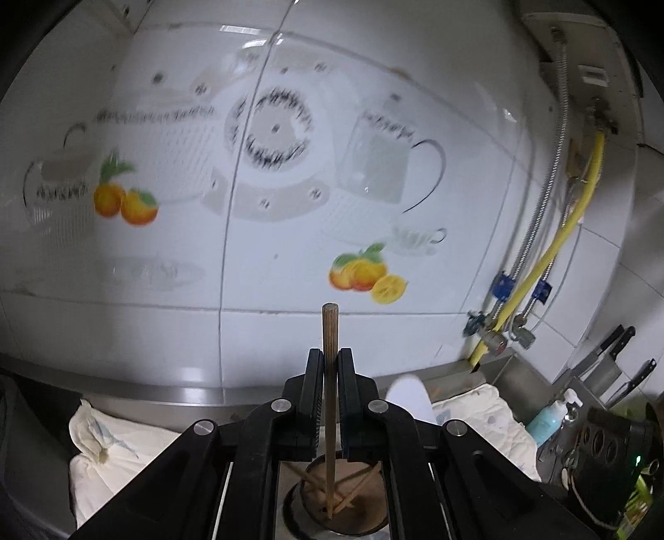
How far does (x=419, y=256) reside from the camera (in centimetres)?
27.4

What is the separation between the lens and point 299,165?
185mm

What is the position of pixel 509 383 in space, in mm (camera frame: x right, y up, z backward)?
(450, -242, -503)

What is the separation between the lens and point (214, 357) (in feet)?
0.796

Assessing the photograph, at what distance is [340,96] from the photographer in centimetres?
16.4

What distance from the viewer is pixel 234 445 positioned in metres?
0.065

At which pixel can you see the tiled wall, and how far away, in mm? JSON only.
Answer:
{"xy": [290, 166], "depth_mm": 182}

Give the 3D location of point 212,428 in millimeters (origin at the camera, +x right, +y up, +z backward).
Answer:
(-37, -44, -65)

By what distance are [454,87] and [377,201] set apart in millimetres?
162

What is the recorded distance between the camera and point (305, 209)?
20.4 centimetres

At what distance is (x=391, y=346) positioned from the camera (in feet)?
1.090

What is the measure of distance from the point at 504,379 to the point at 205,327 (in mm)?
668

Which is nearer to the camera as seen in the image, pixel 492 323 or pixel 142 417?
pixel 142 417

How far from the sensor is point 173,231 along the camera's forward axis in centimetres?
17.2

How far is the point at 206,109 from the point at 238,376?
266 millimetres

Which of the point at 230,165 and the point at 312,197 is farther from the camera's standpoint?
the point at 312,197

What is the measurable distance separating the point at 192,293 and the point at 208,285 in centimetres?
1.7

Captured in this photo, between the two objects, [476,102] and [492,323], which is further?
[492,323]

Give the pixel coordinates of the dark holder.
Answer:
[344,515]
